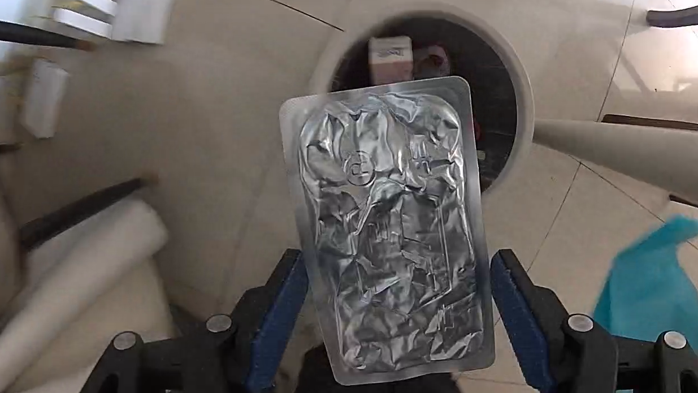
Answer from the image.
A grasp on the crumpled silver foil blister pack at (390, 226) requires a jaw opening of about 6.6 cm.
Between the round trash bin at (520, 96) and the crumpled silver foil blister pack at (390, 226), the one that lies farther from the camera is the round trash bin.
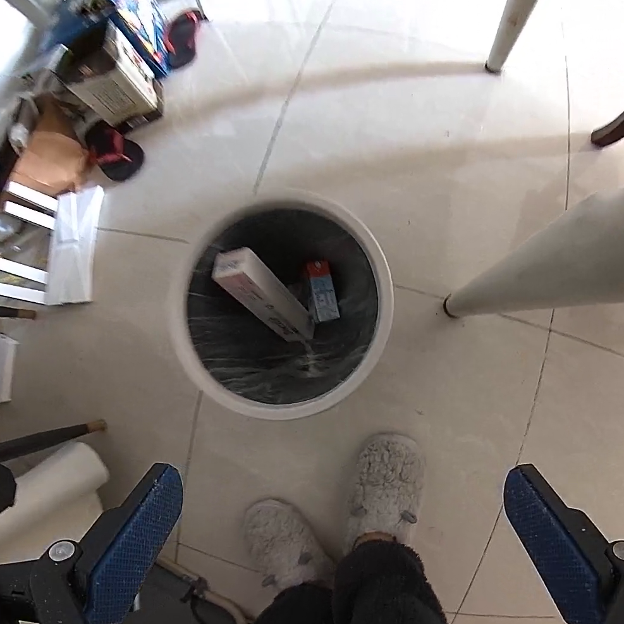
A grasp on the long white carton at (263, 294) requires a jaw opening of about 5.8 cm.
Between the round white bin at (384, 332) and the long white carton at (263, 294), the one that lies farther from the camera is the long white carton.
